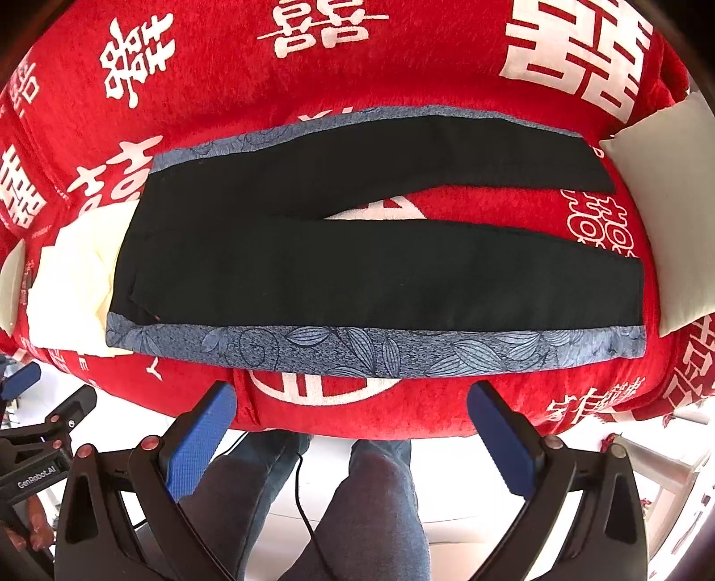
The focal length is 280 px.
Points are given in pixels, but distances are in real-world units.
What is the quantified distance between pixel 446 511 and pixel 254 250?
37.25 inches

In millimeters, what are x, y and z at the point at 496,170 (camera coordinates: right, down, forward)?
(194, -179, 299)

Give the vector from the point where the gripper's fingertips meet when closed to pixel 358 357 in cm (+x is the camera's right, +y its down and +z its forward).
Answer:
(0.6, 1.7, 14.8)

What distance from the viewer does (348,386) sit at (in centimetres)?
29.6

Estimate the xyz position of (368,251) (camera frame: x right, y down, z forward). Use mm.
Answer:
(18, -57, 292)

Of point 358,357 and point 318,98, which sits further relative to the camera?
point 318,98

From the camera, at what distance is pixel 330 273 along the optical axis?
291mm

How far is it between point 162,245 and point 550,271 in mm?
516

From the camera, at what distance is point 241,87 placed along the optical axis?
31.6 cm

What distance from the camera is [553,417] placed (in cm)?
27.5

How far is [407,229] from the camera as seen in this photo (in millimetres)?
295

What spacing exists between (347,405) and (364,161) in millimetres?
308

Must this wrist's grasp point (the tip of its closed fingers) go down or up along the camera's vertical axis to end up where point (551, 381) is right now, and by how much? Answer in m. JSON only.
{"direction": "down", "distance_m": 0.057}

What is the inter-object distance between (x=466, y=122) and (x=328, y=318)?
1.140 feet

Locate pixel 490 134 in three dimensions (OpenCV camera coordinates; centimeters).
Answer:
(20.4, -24.8, 30.8)

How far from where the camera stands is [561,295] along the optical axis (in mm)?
253

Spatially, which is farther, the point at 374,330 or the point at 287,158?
the point at 287,158

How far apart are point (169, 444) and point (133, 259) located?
0.398 m

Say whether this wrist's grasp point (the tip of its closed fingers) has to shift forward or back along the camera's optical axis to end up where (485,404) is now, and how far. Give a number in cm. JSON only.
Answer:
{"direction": "back", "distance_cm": 3.6}

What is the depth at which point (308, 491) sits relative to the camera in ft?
2.494

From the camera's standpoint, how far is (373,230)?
29.9 centimetres

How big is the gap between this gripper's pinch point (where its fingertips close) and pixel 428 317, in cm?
16.2

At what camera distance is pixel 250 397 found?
0.340 metres

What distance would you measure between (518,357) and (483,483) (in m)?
0.713

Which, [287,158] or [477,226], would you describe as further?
[287,158]
